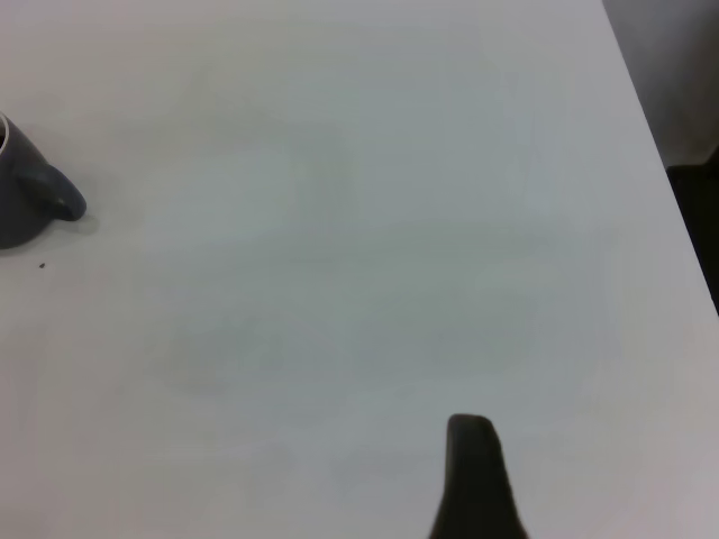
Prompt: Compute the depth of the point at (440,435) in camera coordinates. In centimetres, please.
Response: The camera is 48.7 centimetres from the point at (440,435).

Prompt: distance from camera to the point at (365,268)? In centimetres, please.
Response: The depth is 55.6 centimetres.

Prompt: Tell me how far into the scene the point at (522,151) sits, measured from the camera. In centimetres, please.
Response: Somewhere near 62.0 centimetres.

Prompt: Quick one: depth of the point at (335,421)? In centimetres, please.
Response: I'd estimate 49.1 centimetres.

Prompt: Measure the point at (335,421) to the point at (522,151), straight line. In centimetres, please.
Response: 30.3 centimetres or so.

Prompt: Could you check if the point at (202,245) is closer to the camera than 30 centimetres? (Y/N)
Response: N.

